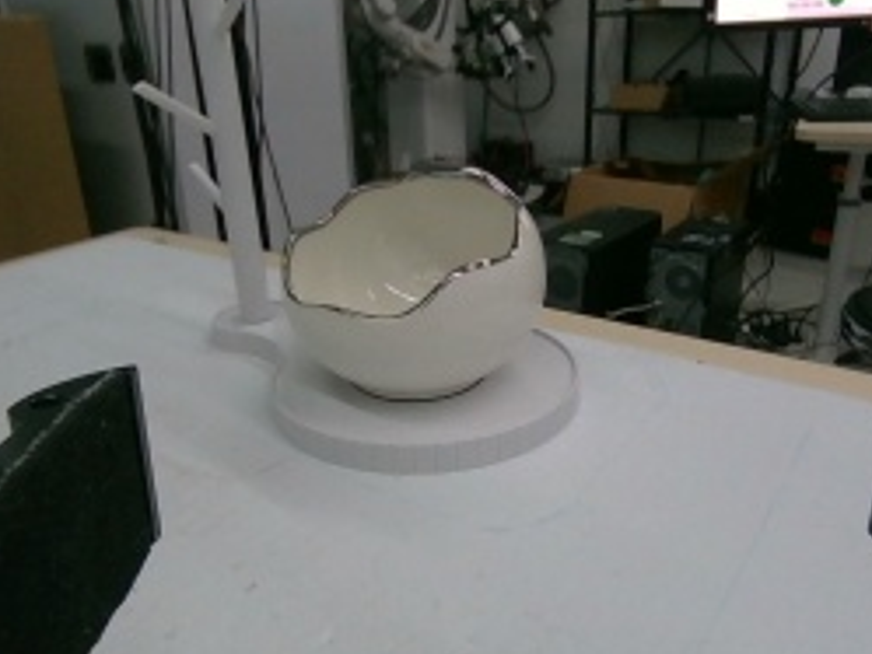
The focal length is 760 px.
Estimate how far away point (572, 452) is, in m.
0.36
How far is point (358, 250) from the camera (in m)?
0.42
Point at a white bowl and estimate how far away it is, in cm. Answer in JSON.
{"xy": [418, 267], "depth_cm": 43.4}
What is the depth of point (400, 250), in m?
0.43
